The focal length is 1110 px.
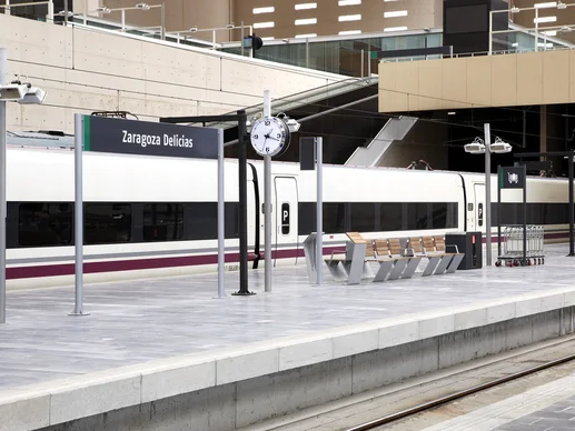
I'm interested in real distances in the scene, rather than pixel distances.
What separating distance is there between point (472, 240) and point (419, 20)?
4018cm

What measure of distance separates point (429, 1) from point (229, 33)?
67.0 feet

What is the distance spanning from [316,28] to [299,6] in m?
1.69

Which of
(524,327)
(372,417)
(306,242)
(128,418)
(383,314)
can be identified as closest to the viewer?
(128,418)

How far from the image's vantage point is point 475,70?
1491 inches

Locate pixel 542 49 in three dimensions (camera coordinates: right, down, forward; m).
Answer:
(8.43, -5.51, 36.77)

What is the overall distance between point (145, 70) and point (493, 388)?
2102cm

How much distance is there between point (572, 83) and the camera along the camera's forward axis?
3621cm

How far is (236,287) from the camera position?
18.4 meters

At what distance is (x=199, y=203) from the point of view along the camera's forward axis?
71.8ft

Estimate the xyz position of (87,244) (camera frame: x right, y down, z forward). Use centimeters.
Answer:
(-347, 51, 1918)

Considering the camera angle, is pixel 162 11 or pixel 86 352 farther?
pixel 162 11

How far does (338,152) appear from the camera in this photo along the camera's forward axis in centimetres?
3792

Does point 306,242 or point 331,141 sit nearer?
point 306,242

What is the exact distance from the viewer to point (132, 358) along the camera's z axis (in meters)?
9.81

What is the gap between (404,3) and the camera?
2458 inches

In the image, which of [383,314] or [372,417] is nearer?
[372,417]

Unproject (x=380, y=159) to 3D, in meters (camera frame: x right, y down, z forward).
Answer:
(3.44, -2.07, 40.89)

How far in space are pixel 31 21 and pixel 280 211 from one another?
8.38m

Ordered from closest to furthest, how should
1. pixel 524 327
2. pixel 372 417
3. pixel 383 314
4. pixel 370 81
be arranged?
pixel 372 417 → pixel 383 314 → pixel 524 327 → pixel 370 81

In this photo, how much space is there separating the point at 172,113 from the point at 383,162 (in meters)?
11.2

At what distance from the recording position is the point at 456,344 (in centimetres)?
1413

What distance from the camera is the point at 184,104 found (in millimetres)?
32984
